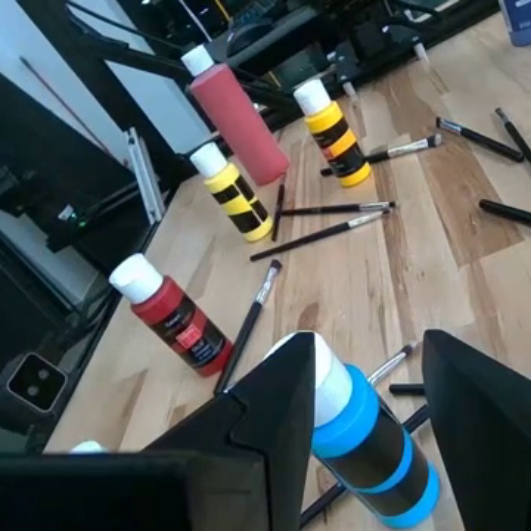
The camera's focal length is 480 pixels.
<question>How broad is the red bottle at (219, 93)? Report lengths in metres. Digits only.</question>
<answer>0.048</answer>
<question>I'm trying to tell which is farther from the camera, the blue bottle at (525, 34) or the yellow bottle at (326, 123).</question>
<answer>blue bottle</answer>
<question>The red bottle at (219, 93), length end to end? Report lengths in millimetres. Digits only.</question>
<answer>164</answer>
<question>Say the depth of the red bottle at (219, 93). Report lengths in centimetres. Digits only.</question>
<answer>51.4</answer>
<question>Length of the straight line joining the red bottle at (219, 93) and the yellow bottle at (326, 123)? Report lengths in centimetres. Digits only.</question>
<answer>15.7</answer>
